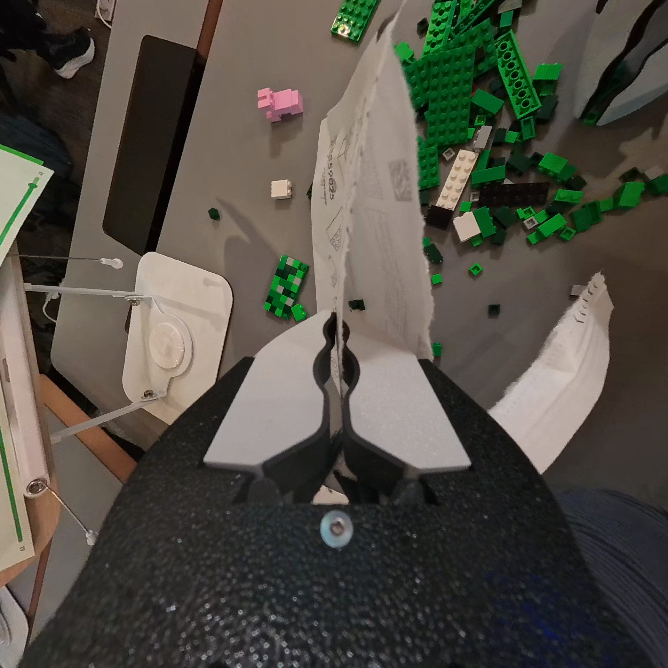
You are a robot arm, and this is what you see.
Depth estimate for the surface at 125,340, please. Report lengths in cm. about 42.2 cm
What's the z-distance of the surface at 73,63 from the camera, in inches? about 53.8 in
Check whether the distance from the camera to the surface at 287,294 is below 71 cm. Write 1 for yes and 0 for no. 1
